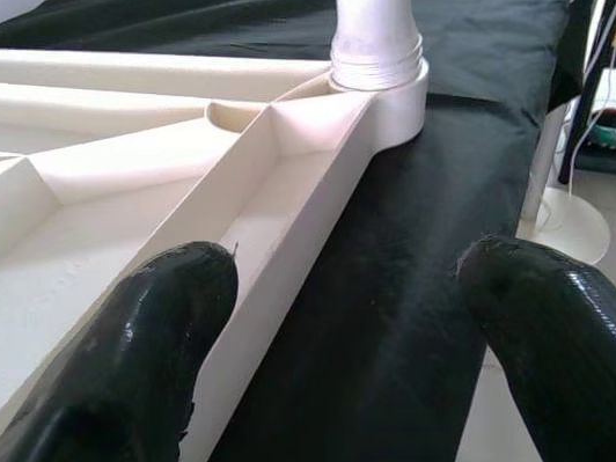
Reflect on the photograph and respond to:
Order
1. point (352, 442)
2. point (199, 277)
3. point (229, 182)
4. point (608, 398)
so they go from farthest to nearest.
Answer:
point (229, 182) → point (352, 442) → point (199, 277) → point (608, 398)

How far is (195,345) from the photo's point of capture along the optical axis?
3.23 inches

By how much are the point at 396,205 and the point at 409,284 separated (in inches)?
2.06

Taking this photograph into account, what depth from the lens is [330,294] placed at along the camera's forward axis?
0.197 metres

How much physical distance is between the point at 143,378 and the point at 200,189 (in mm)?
142

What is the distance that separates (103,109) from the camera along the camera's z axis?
0.284 metres

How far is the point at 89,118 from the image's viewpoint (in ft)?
0.971

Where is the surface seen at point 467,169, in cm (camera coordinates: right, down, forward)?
(8.5, -3.3, 25.0)

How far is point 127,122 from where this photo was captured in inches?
11.19

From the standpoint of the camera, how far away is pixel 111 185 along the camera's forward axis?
253 millimetres

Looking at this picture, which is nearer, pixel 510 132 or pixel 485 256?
pixel 485 256

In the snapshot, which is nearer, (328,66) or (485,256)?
(485,256)

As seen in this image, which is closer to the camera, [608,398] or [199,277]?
[608,398]

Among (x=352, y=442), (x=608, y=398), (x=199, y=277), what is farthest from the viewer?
(x=352, y=442)

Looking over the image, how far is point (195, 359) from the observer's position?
8.3 centimetres

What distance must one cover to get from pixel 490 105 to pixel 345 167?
0.427 ft

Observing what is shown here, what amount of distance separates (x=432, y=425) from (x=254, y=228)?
0.112 m

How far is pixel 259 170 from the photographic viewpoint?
240 millimetres

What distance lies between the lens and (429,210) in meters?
0.230

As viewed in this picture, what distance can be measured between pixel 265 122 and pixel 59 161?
0.106m

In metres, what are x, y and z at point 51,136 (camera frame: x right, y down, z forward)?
(-0.174, -0.064, 0.319)

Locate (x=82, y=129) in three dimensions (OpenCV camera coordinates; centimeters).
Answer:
(-14.7, -6.7, 30.7)

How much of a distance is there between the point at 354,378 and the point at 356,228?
0.080 meters
